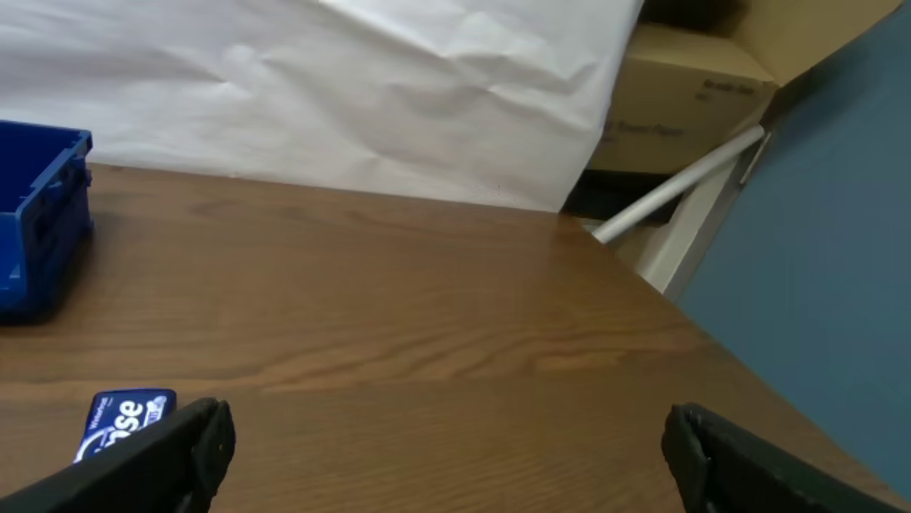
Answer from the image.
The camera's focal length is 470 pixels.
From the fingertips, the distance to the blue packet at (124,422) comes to 0.229 meters.
